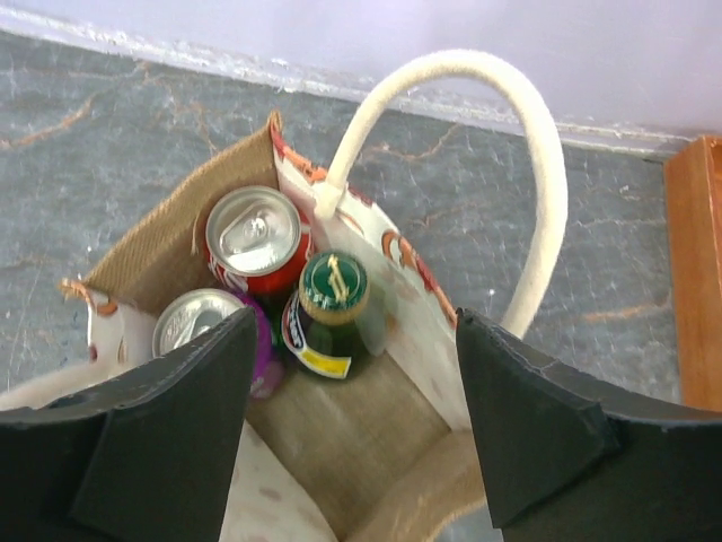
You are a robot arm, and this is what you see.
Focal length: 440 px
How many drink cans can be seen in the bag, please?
There are two cans in the bag.
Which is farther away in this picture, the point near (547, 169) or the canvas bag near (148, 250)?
canvas bag
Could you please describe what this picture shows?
A gripper is positioned over an open patterned bag holding some drinks, which rests on a grey marbled surface.
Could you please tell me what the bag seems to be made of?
Woven fabric
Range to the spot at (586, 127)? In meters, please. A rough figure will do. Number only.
0.41
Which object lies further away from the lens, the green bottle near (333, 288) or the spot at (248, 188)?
spot at (248, 188)
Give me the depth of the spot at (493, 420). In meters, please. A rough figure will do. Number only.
0.11
